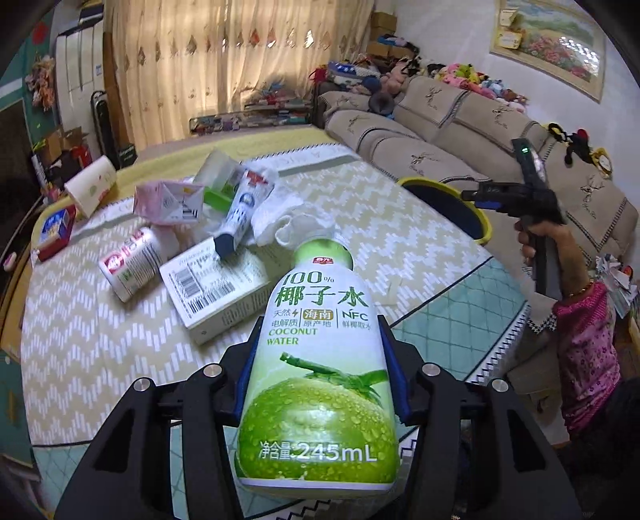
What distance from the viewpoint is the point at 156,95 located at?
1732 mm

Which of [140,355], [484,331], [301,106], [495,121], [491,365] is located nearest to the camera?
[140,355]

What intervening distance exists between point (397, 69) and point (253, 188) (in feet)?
8.567

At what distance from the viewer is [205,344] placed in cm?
17.8

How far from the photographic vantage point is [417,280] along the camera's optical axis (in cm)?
24.7

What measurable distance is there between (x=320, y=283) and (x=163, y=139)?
119.46 inches

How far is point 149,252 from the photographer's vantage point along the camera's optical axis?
0.625 feet

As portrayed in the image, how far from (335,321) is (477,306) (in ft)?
0.737

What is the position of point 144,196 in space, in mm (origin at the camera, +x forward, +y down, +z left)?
(200, -70, 180)

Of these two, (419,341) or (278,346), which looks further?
(419,341)

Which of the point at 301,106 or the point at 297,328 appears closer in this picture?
the point at 297,328

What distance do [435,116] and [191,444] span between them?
2.161 metres

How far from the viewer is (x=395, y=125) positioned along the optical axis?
5.549 feet

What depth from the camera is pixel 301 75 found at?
2.227 meters

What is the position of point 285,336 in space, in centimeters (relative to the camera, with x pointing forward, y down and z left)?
(8.2, 2.5, 1.2)

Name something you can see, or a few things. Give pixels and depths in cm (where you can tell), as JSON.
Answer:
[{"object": "paper cup", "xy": [92, 184]}, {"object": "bin", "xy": [444, 192], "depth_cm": 53.8}, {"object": "white carton box", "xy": [216, 288], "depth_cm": 18.0}, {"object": "pink carton", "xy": [168, 200], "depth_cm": 18.6}, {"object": "small white bottle", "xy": [130, 262], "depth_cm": 17.6}]

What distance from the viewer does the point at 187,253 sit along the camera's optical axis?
0.200 m

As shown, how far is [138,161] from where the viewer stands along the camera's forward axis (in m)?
1.693
